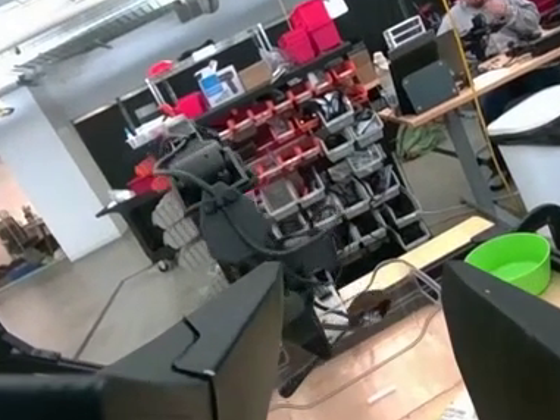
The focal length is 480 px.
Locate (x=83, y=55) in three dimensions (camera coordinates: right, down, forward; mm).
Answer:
(-2028, -1608, 5018)

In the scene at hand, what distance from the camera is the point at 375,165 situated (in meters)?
2.40

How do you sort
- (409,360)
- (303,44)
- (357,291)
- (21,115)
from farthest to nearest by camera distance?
(21,115) → (303,44) → (357,291) → (409,360)

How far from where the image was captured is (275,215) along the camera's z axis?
7.745 feet

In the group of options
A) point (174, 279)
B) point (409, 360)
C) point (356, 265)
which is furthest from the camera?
point (174, 279)

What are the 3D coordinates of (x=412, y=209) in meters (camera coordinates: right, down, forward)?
(0.694, -0.004, 2.441)

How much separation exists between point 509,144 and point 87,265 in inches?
186.32

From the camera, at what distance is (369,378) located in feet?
2.06

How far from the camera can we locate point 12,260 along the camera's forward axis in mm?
5452

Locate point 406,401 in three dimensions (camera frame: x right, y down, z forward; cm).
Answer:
(15.1, 22.8, 55.8)

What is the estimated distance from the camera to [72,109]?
516.0 centimetres

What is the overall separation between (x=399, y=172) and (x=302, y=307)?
215.1 cm

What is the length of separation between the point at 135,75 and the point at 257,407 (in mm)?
5449

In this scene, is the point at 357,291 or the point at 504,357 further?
the point at 357,291

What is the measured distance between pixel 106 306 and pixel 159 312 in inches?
39.04

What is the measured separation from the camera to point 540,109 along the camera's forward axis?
2.12 metres

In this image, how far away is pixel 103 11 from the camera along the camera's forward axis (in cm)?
452.4

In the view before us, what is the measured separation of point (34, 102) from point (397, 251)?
4346mm

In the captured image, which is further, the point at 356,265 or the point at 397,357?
the point at 356,265

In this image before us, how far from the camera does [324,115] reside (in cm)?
232.3

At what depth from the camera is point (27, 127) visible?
16.918 ft

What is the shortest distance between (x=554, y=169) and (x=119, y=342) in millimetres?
2914

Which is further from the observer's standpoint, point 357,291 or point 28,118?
point 28,118
